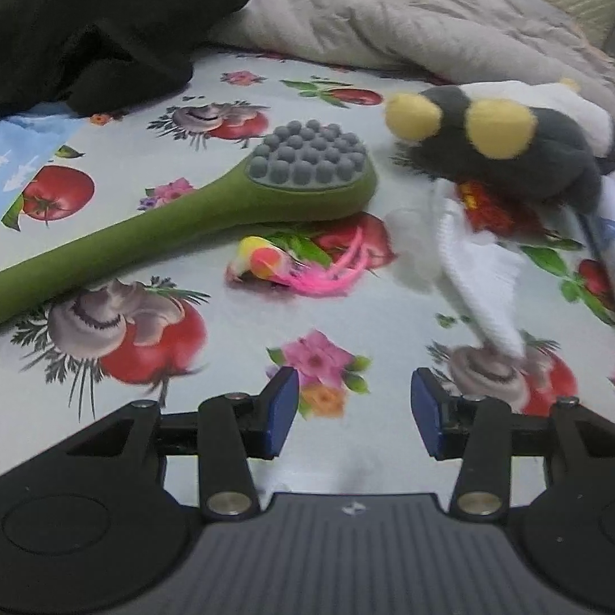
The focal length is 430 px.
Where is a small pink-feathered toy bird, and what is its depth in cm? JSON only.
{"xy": [260, 259], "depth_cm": 25.5}
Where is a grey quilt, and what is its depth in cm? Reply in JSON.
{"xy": [465, 29], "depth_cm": 57.9}
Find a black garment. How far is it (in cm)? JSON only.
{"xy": [102, 34], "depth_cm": 33.1}
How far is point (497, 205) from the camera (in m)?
0.367
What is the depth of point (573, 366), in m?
0.284
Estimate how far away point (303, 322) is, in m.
0.259
